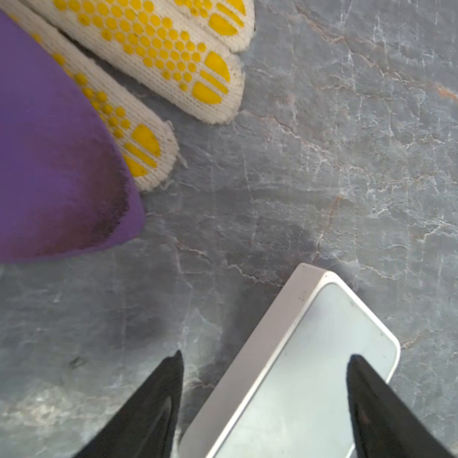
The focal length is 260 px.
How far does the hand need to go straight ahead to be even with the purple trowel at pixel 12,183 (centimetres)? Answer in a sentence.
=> Looking down the gripper's axis, the fingertips are behind the purple trowel at pixel 12,183 by 1.1 cm.
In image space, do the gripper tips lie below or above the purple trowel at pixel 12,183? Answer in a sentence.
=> The gripper tips appear below the purple trowel at pixel 12,183 in the picture.
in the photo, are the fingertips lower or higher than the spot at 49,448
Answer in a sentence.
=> In the photo, the fingertips appear higher than the spot at 49,448.
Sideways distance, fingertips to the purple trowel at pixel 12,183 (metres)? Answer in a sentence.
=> To line the gripper up with the purple trowel at pixel 12,183, it needs to move 0.070 m to the left.
